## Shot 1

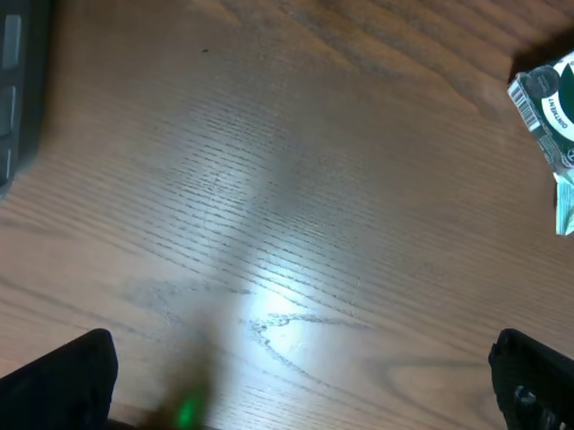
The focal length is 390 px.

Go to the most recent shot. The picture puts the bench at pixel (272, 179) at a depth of 0.273 meters.
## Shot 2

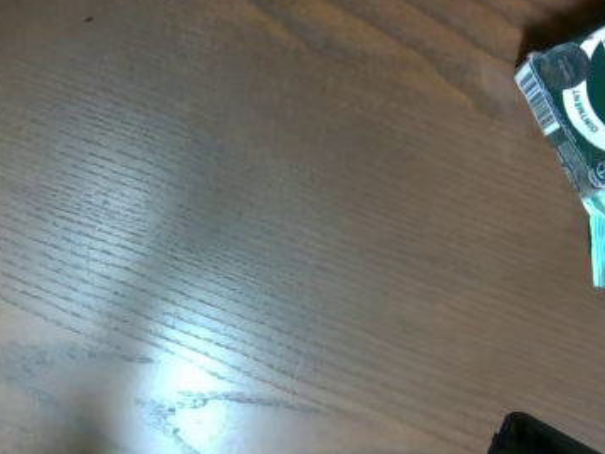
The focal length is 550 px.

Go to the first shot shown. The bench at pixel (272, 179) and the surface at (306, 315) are 0.118 meters apart.
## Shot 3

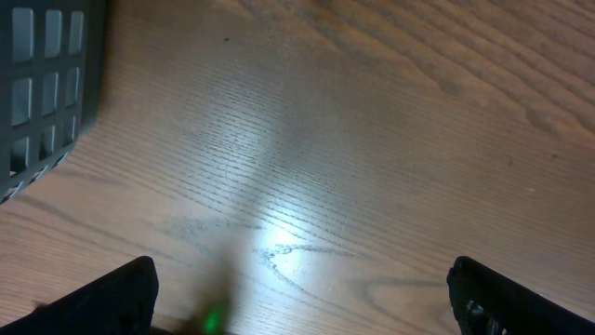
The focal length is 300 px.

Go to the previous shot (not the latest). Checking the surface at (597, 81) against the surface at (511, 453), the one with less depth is the surface at (511, 453).
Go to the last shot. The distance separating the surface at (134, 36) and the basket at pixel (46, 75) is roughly 0.084 meters.
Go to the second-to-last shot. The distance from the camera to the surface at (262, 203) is 0.269 meters.
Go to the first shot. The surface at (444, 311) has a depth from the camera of 0.306 meters.
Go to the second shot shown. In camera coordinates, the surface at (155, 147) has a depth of 0.253 meters.
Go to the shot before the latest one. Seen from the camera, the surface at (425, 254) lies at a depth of 0.289 meters.
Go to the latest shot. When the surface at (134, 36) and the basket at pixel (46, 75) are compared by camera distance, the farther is the surface at (134, 36).
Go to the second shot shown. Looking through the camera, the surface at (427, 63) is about 0.256 meters away.
